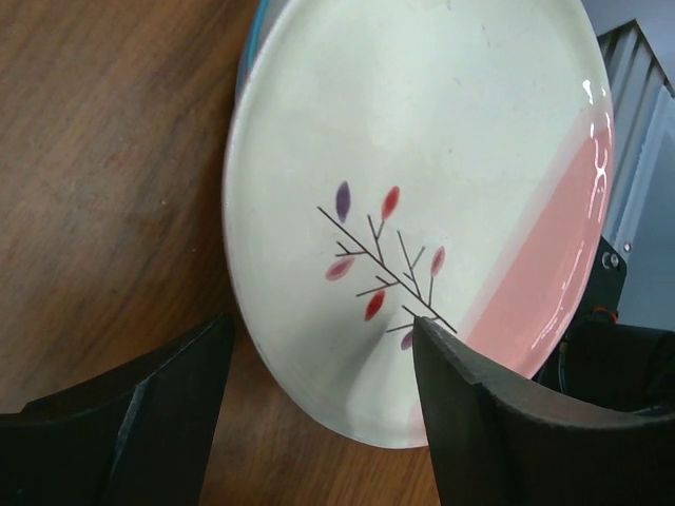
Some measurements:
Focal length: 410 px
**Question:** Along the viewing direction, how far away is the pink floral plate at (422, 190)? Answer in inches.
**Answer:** approx. 6.6 inches

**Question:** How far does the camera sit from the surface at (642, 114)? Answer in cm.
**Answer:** approx. 37.3 centimeters

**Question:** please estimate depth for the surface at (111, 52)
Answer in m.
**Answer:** approx. 0.157 meters

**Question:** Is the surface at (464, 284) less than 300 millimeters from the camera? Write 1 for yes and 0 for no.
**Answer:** 1

